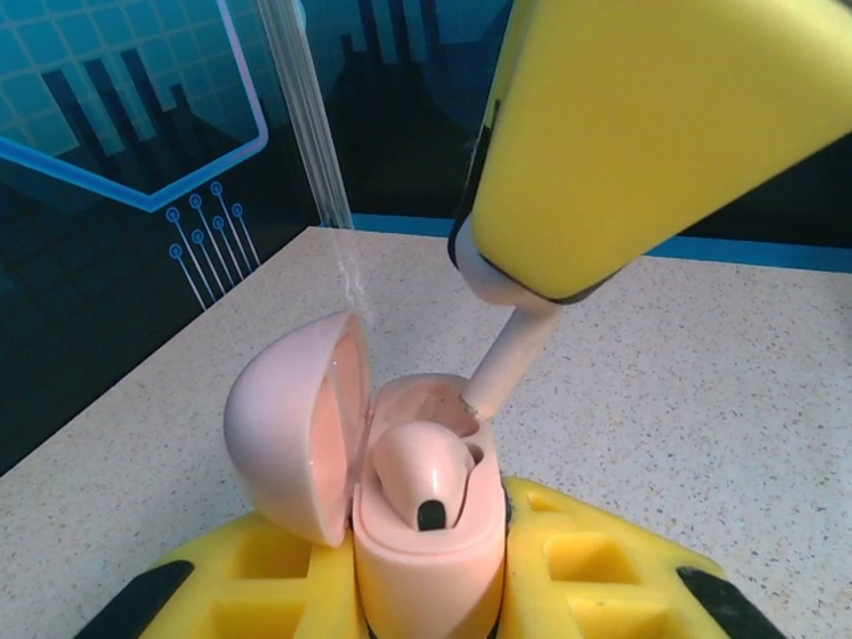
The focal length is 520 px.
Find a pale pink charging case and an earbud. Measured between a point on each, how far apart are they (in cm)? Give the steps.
Pale pink charging case: at (302, 425), depth ≈ 6.0 cm
Earbud: at (424, 465), depth ≈ 6.4 cm
Offset in the image plane ≈ 1.5 cm
Depth offset = 6.4 - 6.0 = 0.4 cm
Total distance = √(offset in the image plane² + depth offset²) = √(1.5² + 0.4²) = 1.6 cm
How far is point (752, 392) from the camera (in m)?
0.42
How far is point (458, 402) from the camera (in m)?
0.08
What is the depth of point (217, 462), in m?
0.45
